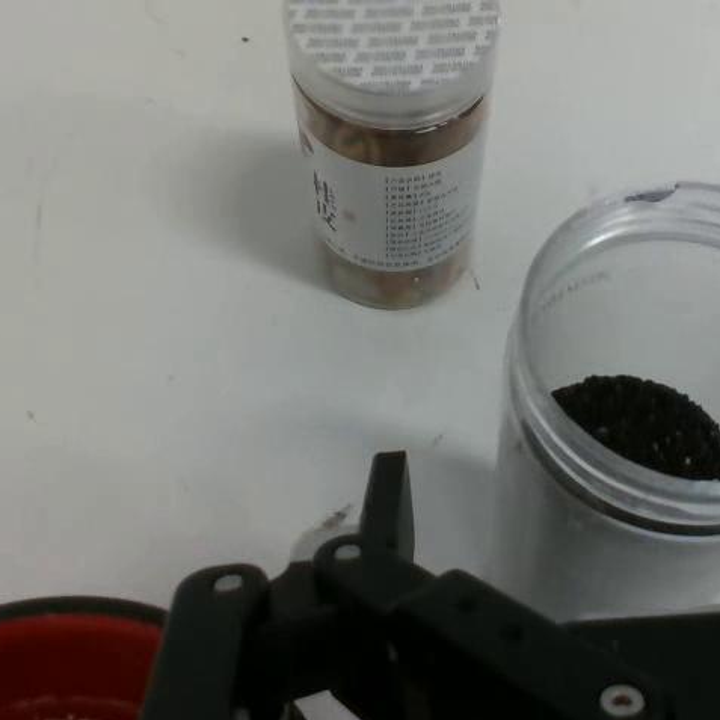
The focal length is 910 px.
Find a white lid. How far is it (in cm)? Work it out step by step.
Pixel: (390, 64)
Edge pixels: (290, 64), (494, 64)
Apparent span = 494 − 290 = 204 px
True span ≈ 5.9 cm
Depth = focal length × true span ÷ apparent span = 910 × 5.9 ÷ 204 = 26.3 cm
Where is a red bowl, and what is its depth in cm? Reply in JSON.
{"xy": [58, 660], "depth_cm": 24.6}
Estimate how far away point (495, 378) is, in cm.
34.7
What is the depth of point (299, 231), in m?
0.372
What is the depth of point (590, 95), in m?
0.417
